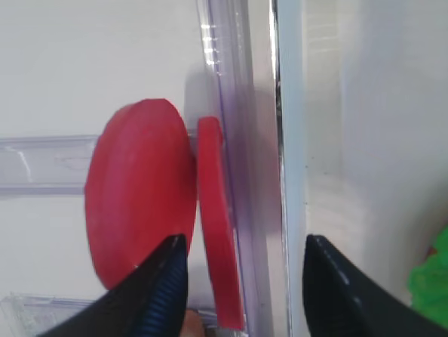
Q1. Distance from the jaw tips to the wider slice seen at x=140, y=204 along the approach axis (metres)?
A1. 0.012

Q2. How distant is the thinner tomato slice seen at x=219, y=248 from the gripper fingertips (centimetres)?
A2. 0.9

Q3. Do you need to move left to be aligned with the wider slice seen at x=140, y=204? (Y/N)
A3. Y.

